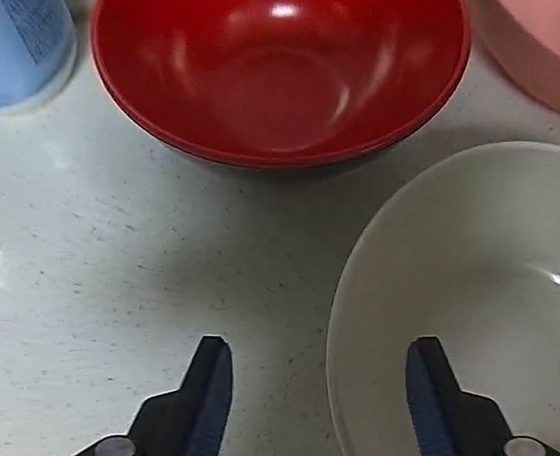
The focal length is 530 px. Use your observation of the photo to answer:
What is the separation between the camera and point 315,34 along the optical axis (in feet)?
0.66

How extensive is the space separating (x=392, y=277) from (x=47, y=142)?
152 mm

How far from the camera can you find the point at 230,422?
0.17 meters

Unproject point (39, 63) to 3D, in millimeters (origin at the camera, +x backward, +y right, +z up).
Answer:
(-191, -97, 65)

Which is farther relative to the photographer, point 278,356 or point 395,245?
point 278,356

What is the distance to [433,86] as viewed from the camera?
153mm

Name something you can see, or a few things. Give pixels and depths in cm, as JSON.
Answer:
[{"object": "red bowl", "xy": [278, 43], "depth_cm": 20.3}]

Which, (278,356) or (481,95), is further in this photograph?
(481,95)

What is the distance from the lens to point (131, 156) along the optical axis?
0.21m

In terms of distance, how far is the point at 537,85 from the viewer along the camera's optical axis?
189mm

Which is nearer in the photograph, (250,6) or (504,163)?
(504,163)

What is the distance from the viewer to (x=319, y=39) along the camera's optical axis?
0.665 feet

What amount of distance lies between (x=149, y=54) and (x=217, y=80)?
33 mm

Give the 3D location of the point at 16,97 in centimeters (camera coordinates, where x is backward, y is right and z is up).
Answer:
(-19.9, -11.1, 5.3)

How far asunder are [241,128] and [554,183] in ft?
0.37

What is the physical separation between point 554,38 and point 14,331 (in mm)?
267

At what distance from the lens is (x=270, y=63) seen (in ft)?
0.67

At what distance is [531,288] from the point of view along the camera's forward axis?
18.4 cm
